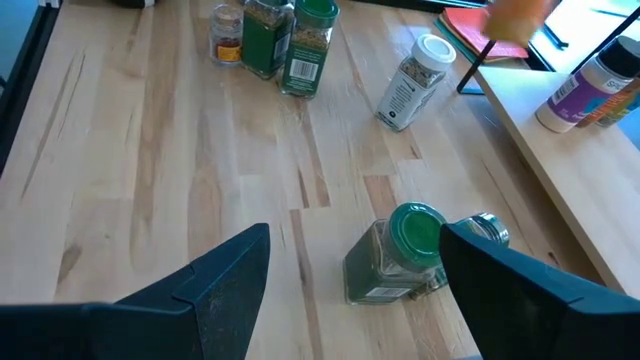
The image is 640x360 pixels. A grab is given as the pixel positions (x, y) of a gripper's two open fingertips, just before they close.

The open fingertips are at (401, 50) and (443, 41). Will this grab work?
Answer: No

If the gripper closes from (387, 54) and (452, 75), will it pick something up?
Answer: Yes

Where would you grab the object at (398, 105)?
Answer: [[395, 54], [450, 85]]

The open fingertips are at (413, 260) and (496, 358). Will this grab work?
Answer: No

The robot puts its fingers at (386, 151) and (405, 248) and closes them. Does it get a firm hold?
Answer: No

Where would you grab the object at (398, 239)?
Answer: [[366, 203], [428, 306]]

